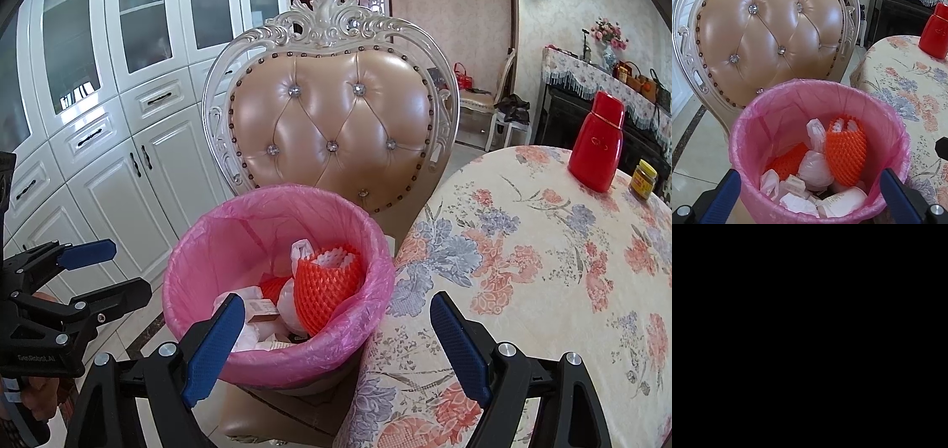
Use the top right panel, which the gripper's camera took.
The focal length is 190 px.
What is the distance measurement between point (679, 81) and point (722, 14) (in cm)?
124.7

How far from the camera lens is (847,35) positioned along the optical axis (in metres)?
0.571

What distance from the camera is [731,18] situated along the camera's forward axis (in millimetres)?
380

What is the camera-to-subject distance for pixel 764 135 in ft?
1.089

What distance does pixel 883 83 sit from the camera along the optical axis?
43.0 centimetres

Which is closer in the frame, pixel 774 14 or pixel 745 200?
pixel 745 200

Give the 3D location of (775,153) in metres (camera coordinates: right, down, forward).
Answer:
(-0.071, 0.087, 0.389)

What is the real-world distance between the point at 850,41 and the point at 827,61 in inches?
4.21

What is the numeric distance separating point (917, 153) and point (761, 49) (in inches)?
16.14

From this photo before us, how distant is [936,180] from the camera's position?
0.240 m

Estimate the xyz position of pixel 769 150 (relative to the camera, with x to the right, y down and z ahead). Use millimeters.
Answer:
(-81, 77, 371)

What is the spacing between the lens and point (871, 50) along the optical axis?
582 millimetres

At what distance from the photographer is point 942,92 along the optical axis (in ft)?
1.451

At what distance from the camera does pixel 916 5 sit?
6.395 feet

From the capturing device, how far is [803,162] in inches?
13.28

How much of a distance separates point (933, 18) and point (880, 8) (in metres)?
1.674

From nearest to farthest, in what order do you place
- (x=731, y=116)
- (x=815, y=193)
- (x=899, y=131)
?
1. (x=899, y=131)
2. (x=815, y=193)
3. (x=731, y=116)

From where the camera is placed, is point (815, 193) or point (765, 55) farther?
point (765, 55)

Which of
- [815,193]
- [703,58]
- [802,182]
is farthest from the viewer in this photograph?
[703,58]

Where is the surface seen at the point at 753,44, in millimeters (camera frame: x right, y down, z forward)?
(-136, -164, 433)

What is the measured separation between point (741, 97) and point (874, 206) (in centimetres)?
44.4

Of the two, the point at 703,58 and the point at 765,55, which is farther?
the point at 765,55

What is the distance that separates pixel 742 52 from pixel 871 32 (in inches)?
91.37
